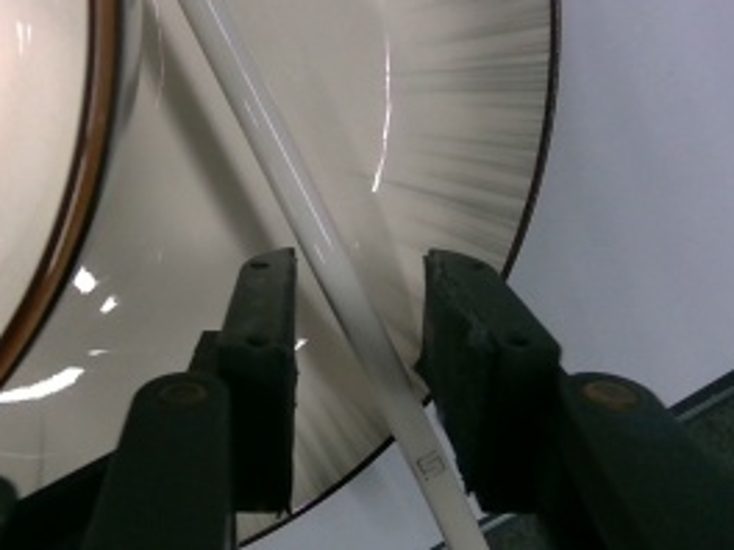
**Question:** Based on this photo, what's the distance between the chopstick at (x=307, y=215) and the spot at pixel (x=40, y=168)?
**Answer:** Straight line: 4.4 centimetres.

**Question:** Is a plate visible?
**Answer:** yes

**Question:** Tell me if the spot at pixel (x=487, y=129) is nearer to the camera than 7 centimetres.
**Answer:** no

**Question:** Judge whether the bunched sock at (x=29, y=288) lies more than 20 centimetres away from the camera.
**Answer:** There isn't a bunched sock in this view.

**Question:** Could you estimate how far the spot at pixel (x=682, y=134) is from the camera?
**Answer:** Roughly 14.6 centimetres.

